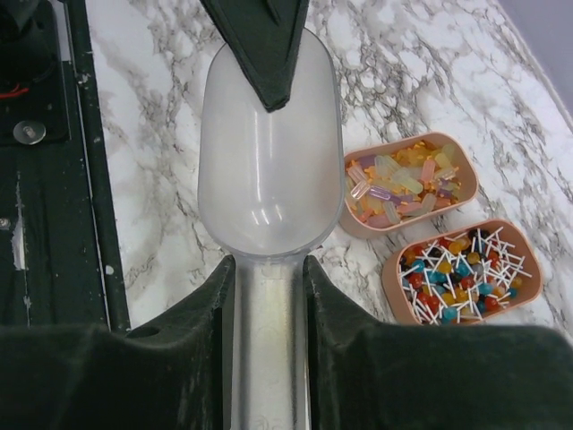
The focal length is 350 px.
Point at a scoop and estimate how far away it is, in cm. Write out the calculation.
Position in the image: (271, 169)
Edges: (207, 229), (331, 229)
Apparent span = 331 - 207 = 124 px
Physical span ≈ 4.7 cm
Distance from the camera = focal length · physical span / apparent span = 350 · 4.7 / 124 = 13.3 cm
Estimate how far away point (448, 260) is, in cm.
40.2
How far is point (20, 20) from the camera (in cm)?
30.8
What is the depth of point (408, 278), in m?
0.399
